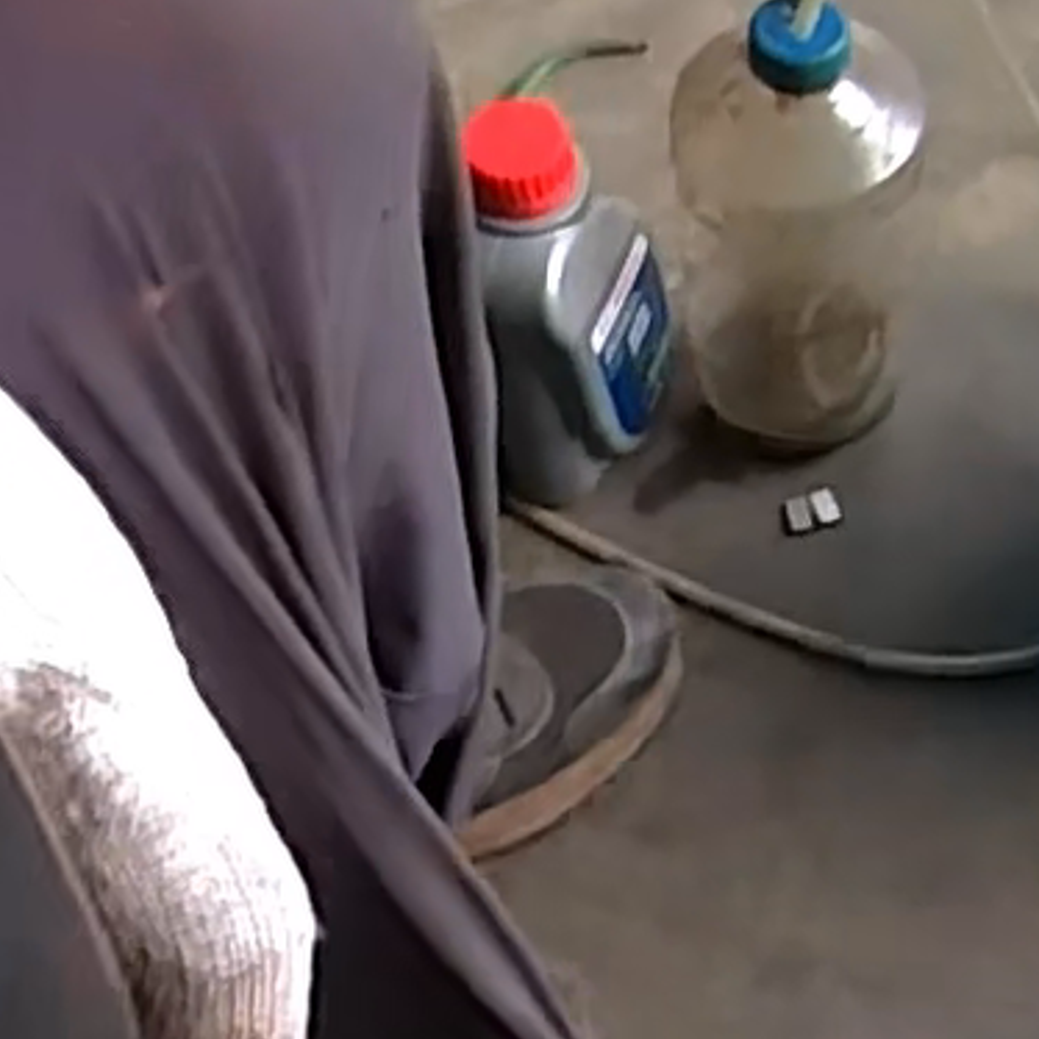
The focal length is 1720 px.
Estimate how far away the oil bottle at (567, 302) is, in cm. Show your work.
Opposite edges: (529, 95), (578, 503)
Actual span ≈ 18.4 cm
Span in the image = √((578 − 529)² + (503 − 95)²) = 411 px
Distance = focal length × actual span ÷ span in the image = 1720 × 18.4 ÷ 411 = 77.0 cm
